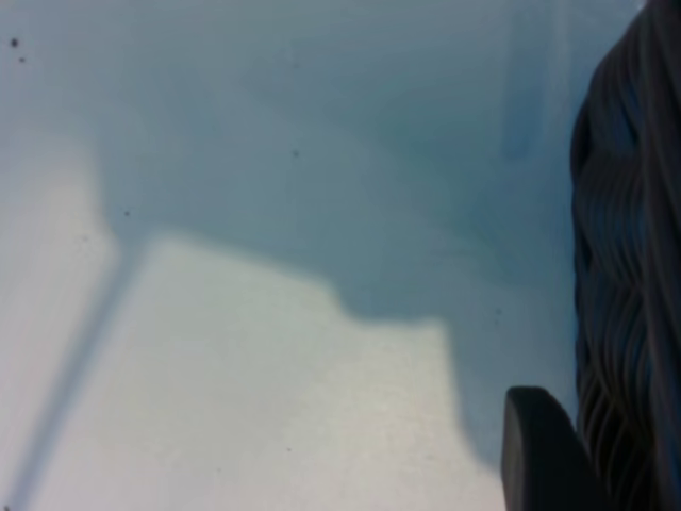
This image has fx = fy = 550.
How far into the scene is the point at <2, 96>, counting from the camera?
12.6 cm
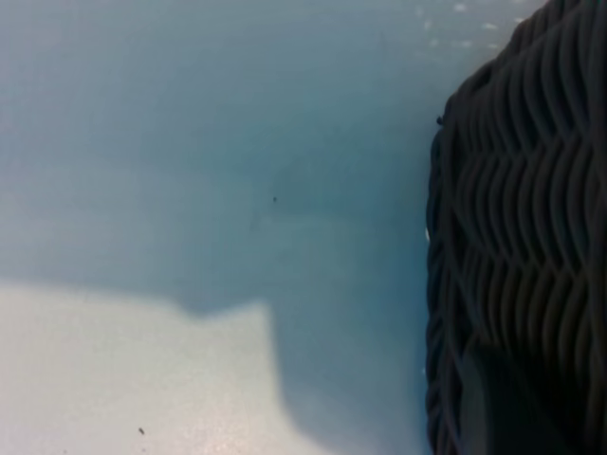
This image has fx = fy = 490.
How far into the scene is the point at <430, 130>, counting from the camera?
16.1 cm
